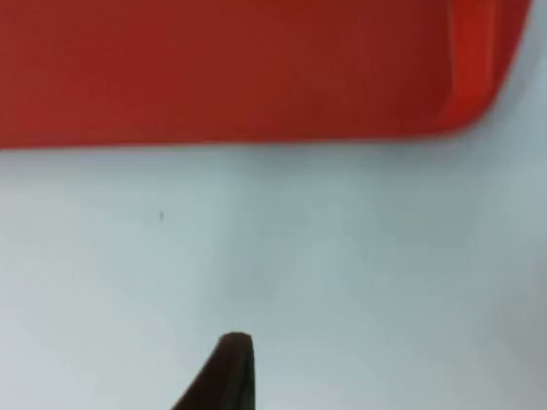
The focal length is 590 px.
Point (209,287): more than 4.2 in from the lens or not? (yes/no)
yes
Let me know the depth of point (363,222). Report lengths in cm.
23.8 cm
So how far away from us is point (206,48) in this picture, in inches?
10.1 in
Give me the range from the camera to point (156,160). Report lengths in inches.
9.9 in
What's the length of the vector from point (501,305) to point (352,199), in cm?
7.0 cm
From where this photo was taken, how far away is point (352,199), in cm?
24.0 cm
